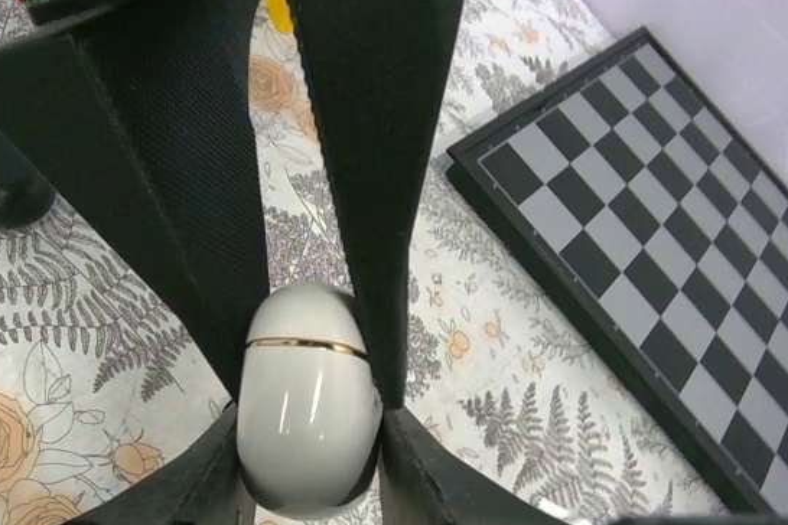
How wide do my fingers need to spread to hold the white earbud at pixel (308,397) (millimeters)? 25 mm.
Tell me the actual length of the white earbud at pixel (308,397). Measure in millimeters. 41 mm.
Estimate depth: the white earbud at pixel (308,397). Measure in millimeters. 103 mm.
